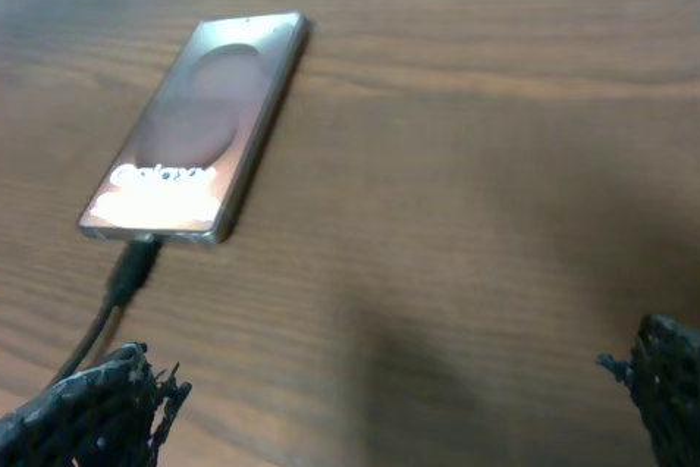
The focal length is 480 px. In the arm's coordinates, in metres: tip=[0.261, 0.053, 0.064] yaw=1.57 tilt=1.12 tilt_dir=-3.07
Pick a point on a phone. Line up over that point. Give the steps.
Phone: pixel (169, 194)
Where the gripper would land: (406, 451)
Gap right in the picture ≈ -0.103 m
Gap up in the picture ≈ 0.105 m
Picture right, in the arm's axes = (cos(yaw), sin(yaw)) = (cos(1.57), sin(1.57)) = (0.001, 1.000)
Picture up, in the arm's axes = (-sin(yaw), cos(yaw)) = (-1.000, 0.001)
Move = gap right · picture right + gap up · picture up = -0.103 · (0.001, 1.000) + 0.105 · (-1.000, 0.001) = (-0.105, -0.103) m
Goal = tip + move = (0.261, 0.053) + (-0.105, -0.103) = (0.156, -0.050) m
Length of the move = √((-0.105)² + (-0.103)²) = 0.147 m
Lined up to begin with (within 0.02 m)? 0.147 ≥ 0.02, so no
